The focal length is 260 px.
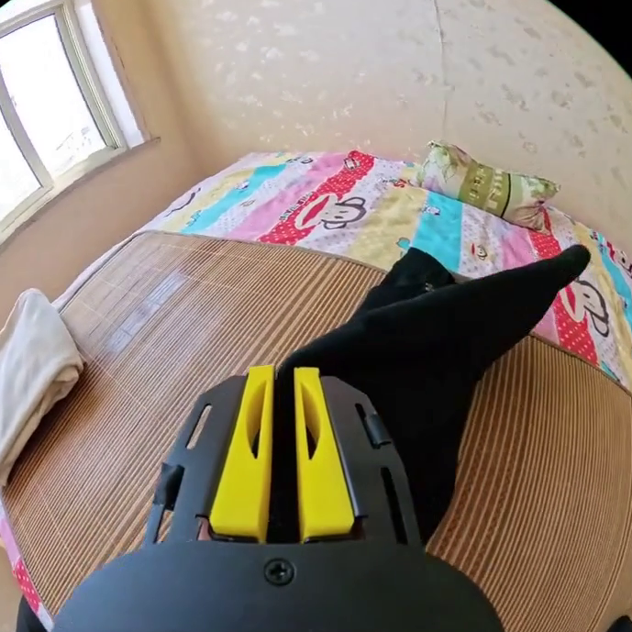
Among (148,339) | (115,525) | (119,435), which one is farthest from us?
(148,339)

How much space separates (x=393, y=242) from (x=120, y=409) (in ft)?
2.004

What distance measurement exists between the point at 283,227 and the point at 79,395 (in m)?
0.585

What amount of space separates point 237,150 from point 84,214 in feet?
2.880

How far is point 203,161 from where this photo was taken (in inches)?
57.16

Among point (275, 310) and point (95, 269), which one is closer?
point (275, 310)

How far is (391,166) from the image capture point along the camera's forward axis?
35.23 inches

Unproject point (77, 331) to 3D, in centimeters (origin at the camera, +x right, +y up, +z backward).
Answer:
(-58.9, -0.4, -47.7)

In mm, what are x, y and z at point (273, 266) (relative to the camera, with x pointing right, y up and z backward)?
(-82, 100, -515)

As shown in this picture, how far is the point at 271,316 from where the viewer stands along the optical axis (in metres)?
0.423

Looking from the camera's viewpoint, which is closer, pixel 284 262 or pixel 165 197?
pixel 284 262

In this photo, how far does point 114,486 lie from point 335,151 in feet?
4.284

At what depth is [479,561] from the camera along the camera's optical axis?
0.165 m

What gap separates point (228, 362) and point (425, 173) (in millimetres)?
812

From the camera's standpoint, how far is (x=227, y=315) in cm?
43.4

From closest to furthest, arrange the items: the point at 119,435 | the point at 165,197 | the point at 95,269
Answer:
the point at 119,435, the point at 95,269, the point at 165,197

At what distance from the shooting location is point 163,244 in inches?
26.60

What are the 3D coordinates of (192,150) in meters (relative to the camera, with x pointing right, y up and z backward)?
(-0.724, 1.092, -1.392)

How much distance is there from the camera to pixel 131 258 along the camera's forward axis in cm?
66.4

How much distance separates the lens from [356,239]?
56.1 centimetres

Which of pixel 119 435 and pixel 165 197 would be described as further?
pixel 165 197

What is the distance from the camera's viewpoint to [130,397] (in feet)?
1.099

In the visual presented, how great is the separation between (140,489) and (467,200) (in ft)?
3.299
